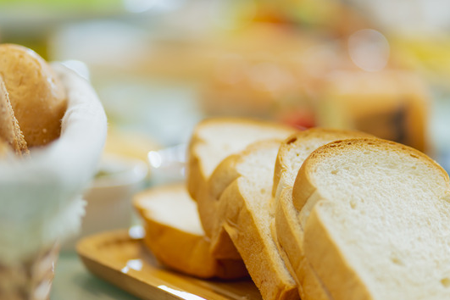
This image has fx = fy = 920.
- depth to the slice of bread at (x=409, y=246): 0.382 m
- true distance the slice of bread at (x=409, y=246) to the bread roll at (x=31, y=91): 0.177 m
